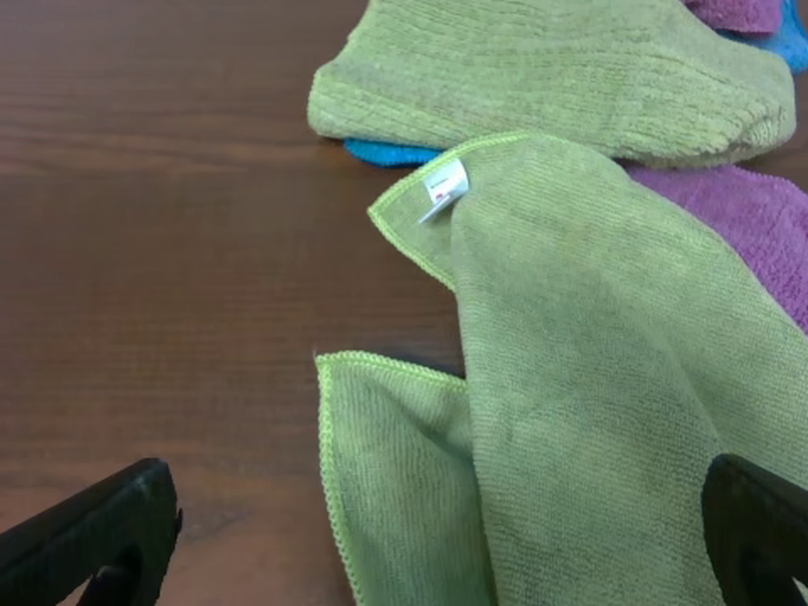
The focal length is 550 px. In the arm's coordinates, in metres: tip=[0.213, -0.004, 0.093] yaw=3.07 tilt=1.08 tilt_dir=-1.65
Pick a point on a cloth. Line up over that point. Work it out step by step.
Cloth: at (606, 73)
Spot straight below the gripper: (429, 595)
Gap right in the picture ≈ 0.083 m
Gap up in the picture ≈ 0.211 m
Picture right, in the arm's axes = (cos(yaw), sin(yaw)) = (cos(3.07), sin(3.07)) = (-0.997, 0.072)
Picture up, in the arm's axes = (-sin(yaw), cos(yaw)) = (-0.072, -0.997)
Move = gap right * picture right + gap up * picture up = 0.083 * (-0.997, 0.072) + 0.211 * (-0.072, -0.997) = (-0.098, -0.204) m
New position = tip + move = (0.213, -0.004) + (-0.098, -0.204) = (0.115, -0.208) m
Length of the move = sqrt((-0.098)^2 + (-0.204)^2) = 0.226 m
Lined up before moving (within 0.02 m)? 0.226 >= 0.02, so no
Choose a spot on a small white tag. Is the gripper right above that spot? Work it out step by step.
Small white tag: at (448, 182)
Spot straight below the gripper: (429, 595)
Gap right in the picture ≈ 0.008 m
Gap up in the picture ≈ 0.168 m
Picture right, in the arm's axes = (cos(yaw), sin(yaw)) = (cos(3.07), sin(3.07)) = (-0.997, 0.072)
Picture up, in the arm's axes = (-sin(yaw), cos(yaw)) = (-0.072, -0.997)
Move = gap right * picture right + gap up * picture up = 0.008 * (-0.997, 0.072) + 0.168 * (-0.072, -0.997) = (-0.020, -0.167) m
New position = tip + move = (0.213, -0.004) + (-0.020, -0.167) = (0.193, -0.171) m
Length of the move = sqrt((-0.020)^2 + (-0.167)^2) = 0.168 m
Lined up (within 0.02 m)? 0.168 >= 0.02, so no
